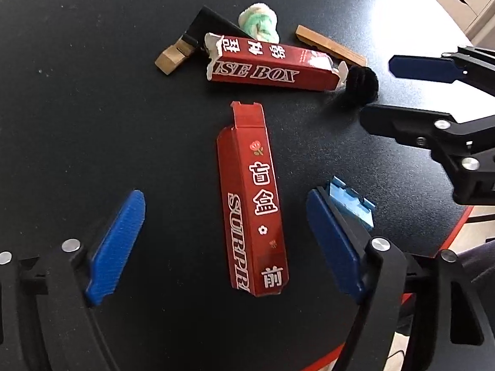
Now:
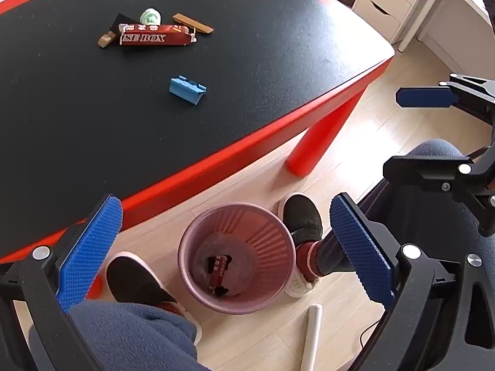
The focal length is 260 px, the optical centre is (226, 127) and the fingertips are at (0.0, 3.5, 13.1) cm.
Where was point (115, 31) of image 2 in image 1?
[193, 43]
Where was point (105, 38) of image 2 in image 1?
[171, 56]
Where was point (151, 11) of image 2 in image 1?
[261, 8]
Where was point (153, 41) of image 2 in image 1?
[275, 80]
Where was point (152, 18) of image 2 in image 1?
[265, 23]
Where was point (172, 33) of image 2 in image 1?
[311, 70]
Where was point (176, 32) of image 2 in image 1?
[319, 70]
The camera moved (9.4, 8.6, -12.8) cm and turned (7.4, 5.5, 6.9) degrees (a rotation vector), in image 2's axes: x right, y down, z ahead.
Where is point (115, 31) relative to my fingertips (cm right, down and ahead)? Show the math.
Same point in image 1: (193, 43)
Lens distortion: too large to triangulate
Depth by eye ≈ 28.1 cm
Right of the camera ≈ -13.5 cm
Down from the camera ≈ -11.7 cm
Offset = (right, down, depth) - fingertips = (-13.5, -11.7, 28.1) - (0.0, 3.5, 13.1) = (-13.5, -15.2, 15.0) cm
If I closed now, would that point be between the fingertips? no
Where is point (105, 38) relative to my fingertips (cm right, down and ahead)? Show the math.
Same point in image 1: (171, 56)
Lens distortion: too large to triangulate
Depth by eye ≈ 27.9 cm
Right of the camera ≈ -14.7 cm
Down from the camera ≈ -10.8 cm
Offset = (right, down, depth) - fingertips = (-14.7, -10.8, 27.9) - (0.0, 3.5, 13.1) = (-14.7, -14.3, 14.8) cm
If I closed now, would that point be between the fingertips? no
